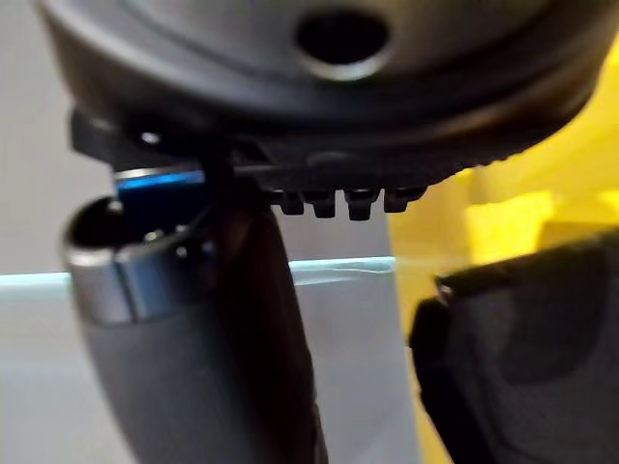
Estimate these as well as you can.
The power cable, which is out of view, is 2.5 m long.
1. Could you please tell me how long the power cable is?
2.5 m
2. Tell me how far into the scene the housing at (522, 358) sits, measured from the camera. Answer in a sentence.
The depth of the housing at (522, 358) is 8.6cm.
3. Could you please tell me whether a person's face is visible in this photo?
No, it isn't.
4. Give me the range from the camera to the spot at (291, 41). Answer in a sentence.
The estimated depth of the spot at (291, 41) from the camera is 4.8cm.
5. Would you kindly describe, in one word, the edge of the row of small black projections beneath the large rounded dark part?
Toothed
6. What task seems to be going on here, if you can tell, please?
The task isn't clear, as only dark device parts are seen up close near a yellow surface.
